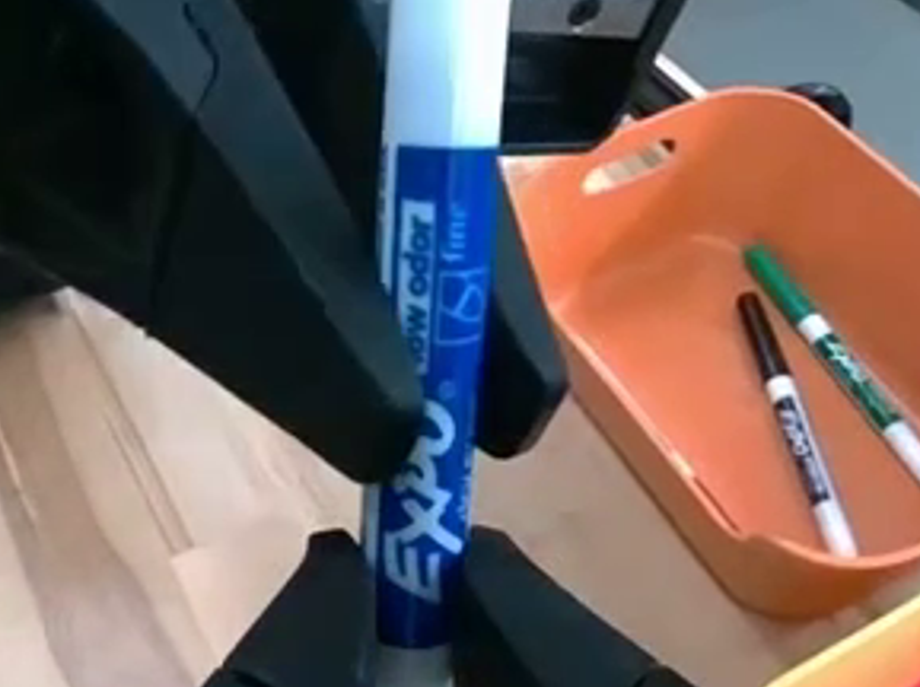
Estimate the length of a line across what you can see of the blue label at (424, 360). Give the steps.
Physical size ≈ 4.4 cm
Edges: (398, 642), (444, 151)
Apparent size = sqrt((444 - 398)^2 + (642 - 151)^2) = 493 px
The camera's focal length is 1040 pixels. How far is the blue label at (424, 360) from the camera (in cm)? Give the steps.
Depth = focal length * physical size / apparent size = 1040 * 4.4 / 493 = 9.3 cm
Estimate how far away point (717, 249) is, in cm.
48.6
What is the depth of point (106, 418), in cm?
47.1
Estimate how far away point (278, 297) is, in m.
0.093
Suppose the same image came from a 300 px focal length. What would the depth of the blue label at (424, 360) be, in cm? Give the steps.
Depth = focal length * physical size / apparent size = 300 * 4.4 / 493 = 2.7 cm
